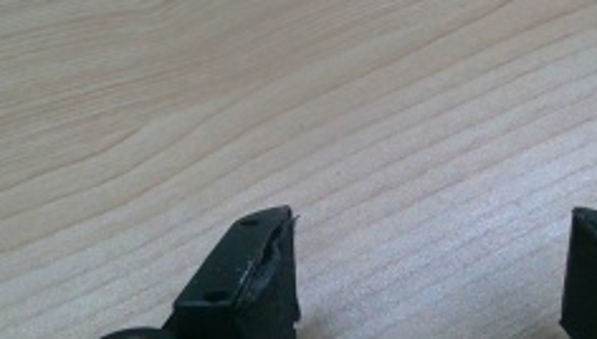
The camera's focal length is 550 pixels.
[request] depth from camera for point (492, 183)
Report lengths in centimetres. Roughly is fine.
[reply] It's about 13 centimetres away.
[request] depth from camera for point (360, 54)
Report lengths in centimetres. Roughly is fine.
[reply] It's about 16 centimetres away.
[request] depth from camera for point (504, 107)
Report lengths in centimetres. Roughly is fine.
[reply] It's about 14 centimetres away.
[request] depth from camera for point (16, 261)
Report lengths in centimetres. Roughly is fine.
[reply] It's about 13 centimetres away.
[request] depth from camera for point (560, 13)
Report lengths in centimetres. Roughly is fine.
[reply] It's about 16 centimetres away.
